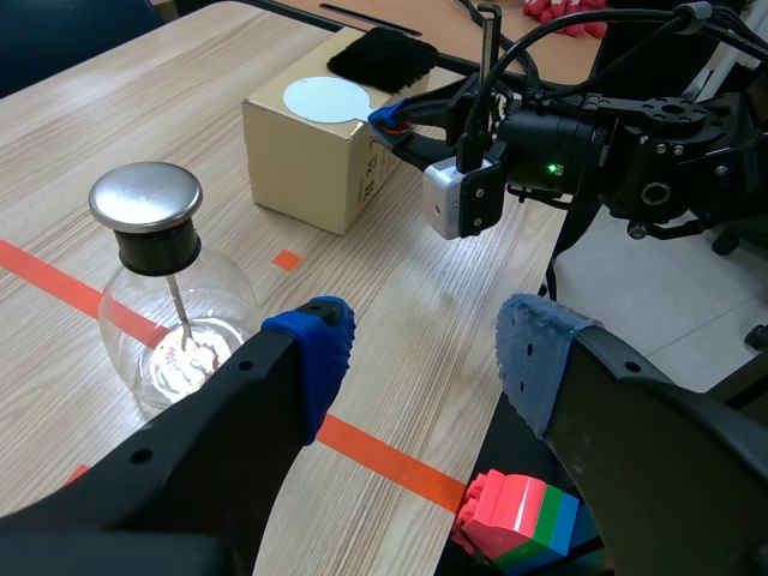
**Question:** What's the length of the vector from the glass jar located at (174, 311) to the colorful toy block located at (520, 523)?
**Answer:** 219 millimetres.

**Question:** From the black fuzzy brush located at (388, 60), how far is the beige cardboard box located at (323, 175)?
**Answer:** 126 millimetres.

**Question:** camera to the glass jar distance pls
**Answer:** 257 millimetres.

